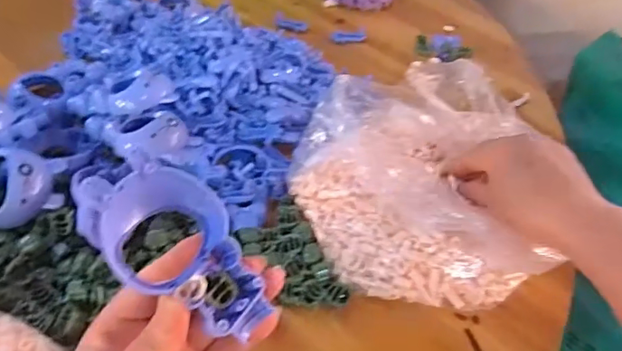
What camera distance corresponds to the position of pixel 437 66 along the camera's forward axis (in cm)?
45.2

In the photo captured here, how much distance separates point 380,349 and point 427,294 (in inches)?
2.06

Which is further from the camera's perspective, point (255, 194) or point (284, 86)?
point (284, 86)

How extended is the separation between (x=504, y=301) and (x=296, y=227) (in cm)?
16.9

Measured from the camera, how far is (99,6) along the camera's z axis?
578 mm

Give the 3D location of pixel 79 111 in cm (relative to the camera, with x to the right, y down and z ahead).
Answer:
(-20.5, -5.6, 45.3)

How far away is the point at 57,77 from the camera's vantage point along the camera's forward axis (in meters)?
0.481

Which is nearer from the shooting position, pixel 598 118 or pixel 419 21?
pixel 598 118

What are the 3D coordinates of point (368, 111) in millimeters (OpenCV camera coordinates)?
(46, -51, 407)

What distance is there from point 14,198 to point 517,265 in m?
0.367

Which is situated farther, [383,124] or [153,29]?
[153,29]

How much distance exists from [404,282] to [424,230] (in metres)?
0.042

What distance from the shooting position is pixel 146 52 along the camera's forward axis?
1.722 ft

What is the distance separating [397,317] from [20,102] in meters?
0.366

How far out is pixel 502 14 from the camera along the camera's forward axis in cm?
92.3

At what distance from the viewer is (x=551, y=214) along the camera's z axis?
0.349 meters

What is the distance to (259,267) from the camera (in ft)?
0.864

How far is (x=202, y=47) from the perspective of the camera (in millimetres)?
507

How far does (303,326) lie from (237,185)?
127 mm

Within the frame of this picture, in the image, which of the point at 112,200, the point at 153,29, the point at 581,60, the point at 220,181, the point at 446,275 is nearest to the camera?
the point at 112,200

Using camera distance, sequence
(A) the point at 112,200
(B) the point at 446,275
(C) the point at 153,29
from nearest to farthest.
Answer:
(A) the point at 112,200 < (B) the point at 446,275 < (C) the point at 153,29

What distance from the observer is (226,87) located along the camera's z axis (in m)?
0.480

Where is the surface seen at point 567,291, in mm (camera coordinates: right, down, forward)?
(197, 89, 393)
